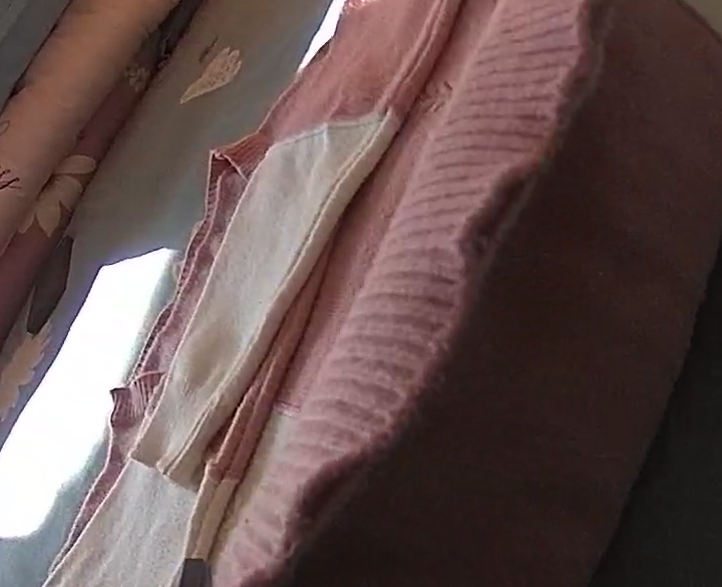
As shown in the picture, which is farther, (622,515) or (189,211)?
(189,211)

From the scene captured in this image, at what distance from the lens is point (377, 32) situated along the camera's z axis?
455 mm

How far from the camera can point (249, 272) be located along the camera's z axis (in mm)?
417

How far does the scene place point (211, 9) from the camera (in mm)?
950

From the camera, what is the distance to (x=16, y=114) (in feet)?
2.962

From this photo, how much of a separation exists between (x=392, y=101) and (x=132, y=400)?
0.834 feet

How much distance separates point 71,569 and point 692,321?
366mm

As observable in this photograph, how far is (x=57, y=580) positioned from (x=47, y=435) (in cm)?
20.8

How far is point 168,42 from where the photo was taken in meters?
1.033

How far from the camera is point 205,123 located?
2.214 feet

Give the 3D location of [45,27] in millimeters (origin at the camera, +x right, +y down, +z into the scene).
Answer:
(-418, -384, 928)

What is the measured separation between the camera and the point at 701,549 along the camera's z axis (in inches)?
6.74

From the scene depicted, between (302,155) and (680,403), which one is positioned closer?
(680,403)

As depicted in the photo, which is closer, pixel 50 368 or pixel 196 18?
pixel 50 368

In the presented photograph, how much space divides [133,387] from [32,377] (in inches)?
11.71

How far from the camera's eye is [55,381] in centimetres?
64.0

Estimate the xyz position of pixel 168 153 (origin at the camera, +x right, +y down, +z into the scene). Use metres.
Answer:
(-0.187, -0.143, 0.722)
